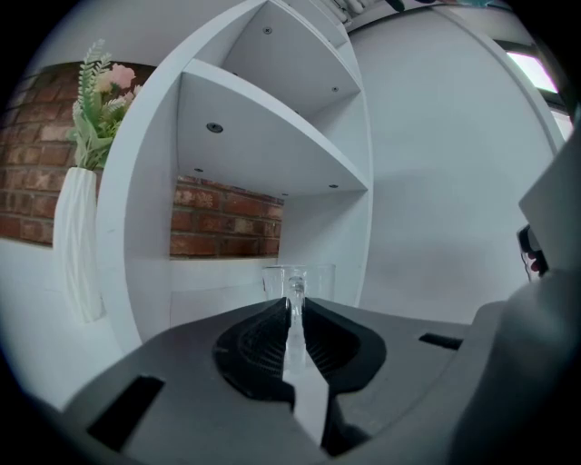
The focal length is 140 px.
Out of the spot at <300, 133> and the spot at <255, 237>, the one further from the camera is the spot at <255, 237>.
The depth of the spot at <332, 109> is 0.264 m.
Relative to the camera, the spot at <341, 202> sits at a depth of 0.244 m.
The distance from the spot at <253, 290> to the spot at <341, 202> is 0.280 m.
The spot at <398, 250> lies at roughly 0.430 m from the camera.
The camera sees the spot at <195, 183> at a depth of 0.294 m.
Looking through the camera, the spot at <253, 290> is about 0.311 m away.
